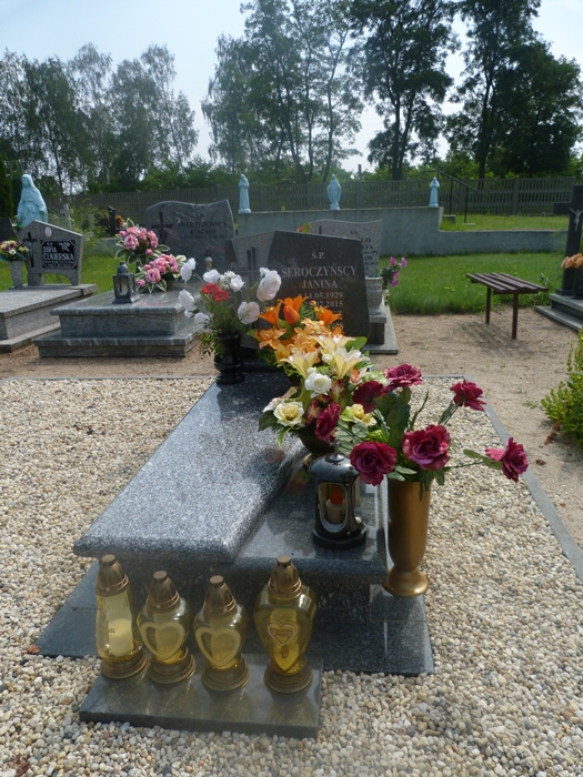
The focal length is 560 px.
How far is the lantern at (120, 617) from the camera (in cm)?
142.4
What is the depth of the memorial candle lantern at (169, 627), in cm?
125.4
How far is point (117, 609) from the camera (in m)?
1.366
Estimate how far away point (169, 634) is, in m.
1.196
